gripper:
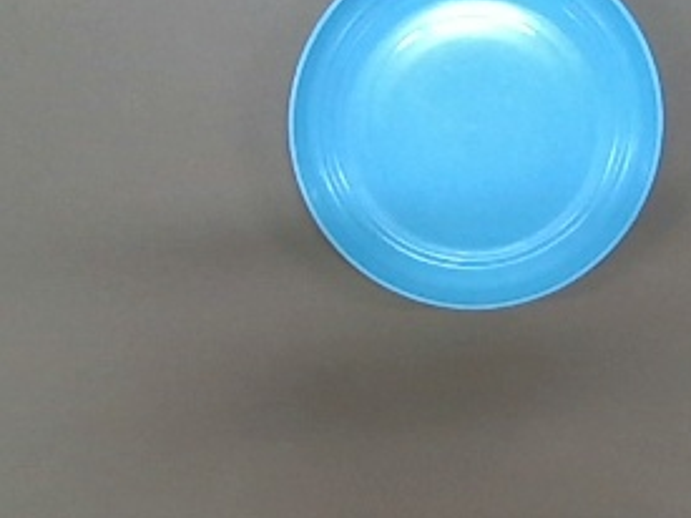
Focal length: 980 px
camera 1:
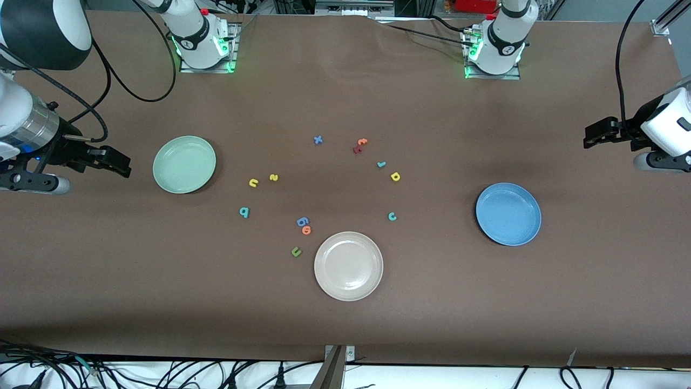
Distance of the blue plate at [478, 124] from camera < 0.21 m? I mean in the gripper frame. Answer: no
